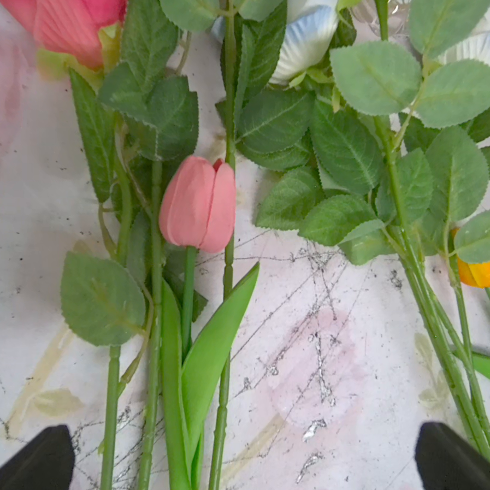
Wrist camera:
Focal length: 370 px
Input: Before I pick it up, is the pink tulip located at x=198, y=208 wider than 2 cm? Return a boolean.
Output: True
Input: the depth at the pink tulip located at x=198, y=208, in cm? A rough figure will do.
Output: 17 cm
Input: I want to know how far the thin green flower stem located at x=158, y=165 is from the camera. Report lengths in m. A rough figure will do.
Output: 0.19 m
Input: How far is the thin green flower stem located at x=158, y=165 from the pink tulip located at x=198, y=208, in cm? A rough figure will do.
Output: 4 cm
